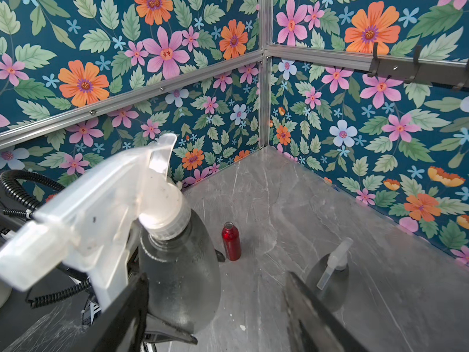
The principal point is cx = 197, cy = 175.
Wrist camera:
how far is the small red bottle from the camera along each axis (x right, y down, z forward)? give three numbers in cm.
(5.6, 15.2, 52.0)
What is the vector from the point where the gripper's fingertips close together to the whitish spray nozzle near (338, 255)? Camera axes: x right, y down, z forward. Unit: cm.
(22.6, 8.8, 25.4)
